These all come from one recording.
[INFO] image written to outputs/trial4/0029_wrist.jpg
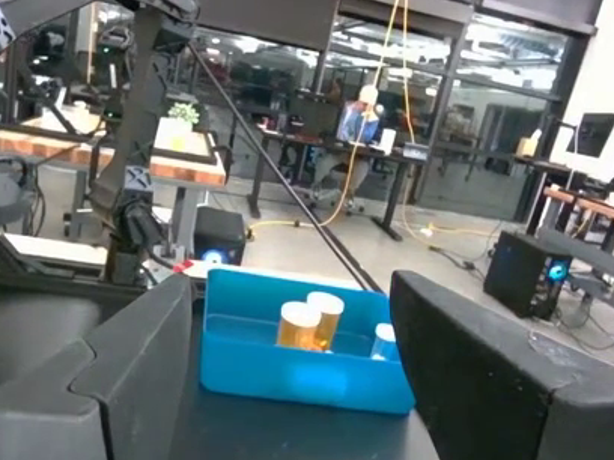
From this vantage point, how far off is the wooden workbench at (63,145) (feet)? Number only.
5.0

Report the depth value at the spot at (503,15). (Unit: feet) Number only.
16.5

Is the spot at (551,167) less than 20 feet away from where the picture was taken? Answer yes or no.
Yes

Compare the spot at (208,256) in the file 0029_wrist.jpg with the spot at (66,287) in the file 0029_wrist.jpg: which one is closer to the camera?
spot at (66,287) in the file 0029_wrist.jpg

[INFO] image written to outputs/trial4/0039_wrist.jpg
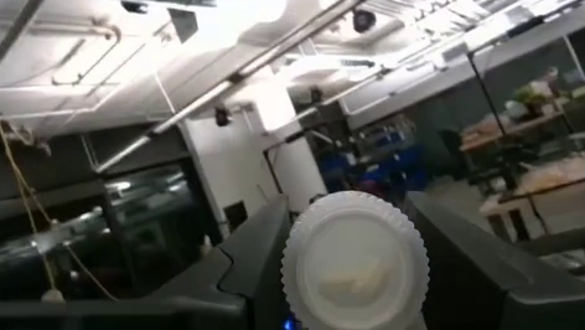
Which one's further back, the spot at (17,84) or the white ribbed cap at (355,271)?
spot at (17,84)

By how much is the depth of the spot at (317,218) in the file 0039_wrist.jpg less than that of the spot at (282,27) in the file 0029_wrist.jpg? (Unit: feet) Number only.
15.4

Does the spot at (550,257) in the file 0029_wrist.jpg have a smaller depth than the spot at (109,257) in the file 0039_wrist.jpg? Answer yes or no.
Yes

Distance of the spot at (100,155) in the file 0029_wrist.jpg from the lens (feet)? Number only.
4.9

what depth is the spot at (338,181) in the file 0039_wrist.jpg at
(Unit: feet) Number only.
15.7

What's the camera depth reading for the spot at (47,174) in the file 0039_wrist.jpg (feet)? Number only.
15.4

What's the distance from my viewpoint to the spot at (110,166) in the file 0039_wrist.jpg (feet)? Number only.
16.5

